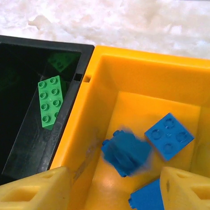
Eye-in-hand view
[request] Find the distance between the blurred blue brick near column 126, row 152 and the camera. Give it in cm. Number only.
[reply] 16.4
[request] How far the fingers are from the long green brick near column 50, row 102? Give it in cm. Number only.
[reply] 15.5
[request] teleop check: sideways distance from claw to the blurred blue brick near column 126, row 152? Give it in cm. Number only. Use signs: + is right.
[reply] 1.1
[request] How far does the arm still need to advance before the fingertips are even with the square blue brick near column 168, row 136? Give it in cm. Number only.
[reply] 6.2
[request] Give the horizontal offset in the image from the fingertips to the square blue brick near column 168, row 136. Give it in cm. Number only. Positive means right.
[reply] 4.8
